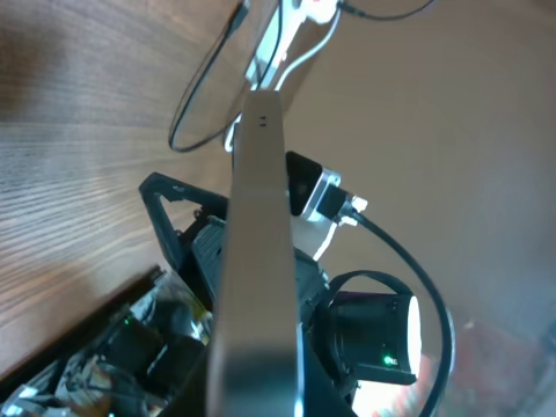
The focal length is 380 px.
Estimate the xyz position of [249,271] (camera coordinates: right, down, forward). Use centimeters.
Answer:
(-0.5, 1.2, 7.1)

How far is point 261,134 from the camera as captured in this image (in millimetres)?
110

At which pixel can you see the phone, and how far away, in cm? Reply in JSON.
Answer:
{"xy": [258, 232], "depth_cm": 7.9}

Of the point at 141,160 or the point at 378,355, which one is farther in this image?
the point at 141,160

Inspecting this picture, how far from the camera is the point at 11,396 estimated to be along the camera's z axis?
335 millimetres

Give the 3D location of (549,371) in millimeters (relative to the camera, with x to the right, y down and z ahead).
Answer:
(1793, 1078, 2561)

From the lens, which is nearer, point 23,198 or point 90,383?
point 23,198

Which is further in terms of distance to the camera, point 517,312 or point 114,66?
point 517,312

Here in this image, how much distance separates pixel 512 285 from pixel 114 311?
2.872ft

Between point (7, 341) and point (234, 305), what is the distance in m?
0.343

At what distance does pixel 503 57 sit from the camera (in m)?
0.800

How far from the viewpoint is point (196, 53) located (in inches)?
13.13

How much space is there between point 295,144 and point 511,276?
591 mm

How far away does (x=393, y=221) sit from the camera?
913 mm

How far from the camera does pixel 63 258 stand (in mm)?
317

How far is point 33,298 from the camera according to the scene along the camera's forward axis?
12.05 inches

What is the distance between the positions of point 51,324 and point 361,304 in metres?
0.308

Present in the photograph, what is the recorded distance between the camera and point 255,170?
0.095 meters
